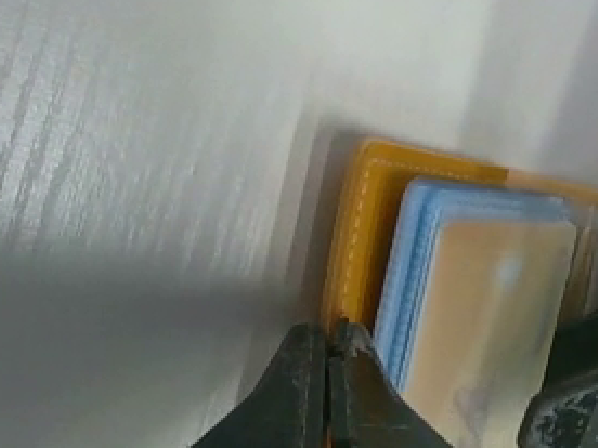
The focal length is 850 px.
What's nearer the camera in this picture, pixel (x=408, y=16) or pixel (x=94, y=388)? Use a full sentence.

Out of pixel (x=408, y=16) and pixel (x=94, y=388), closest to the camera is pixel (x=94, y=388).

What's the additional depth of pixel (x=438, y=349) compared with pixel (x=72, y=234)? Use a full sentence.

The additional distance from the camera to pixel (x=438, y=349), beyond pixel (x=72, y=234), is 1.7 inches.

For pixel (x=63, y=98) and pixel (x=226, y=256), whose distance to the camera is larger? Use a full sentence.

From the camera's viewpoint, the farther of pixel (x=63, y=98) and pixel (x=226, y=256) is pixel (x=226, y=256).

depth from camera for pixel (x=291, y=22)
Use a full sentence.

The distance between the lens and pixel (x=291, y=22) is 5.5 inches.

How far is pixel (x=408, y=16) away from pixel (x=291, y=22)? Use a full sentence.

The real-world distance between pixel (x=408, y=16) and pixel (x=291, y=22) is approximately 1.2 inches.

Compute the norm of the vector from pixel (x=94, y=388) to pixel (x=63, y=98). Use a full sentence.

Pixel (x=94, y=388) and pixel (x=63, y=98) sit about 1.7 inches from each other.

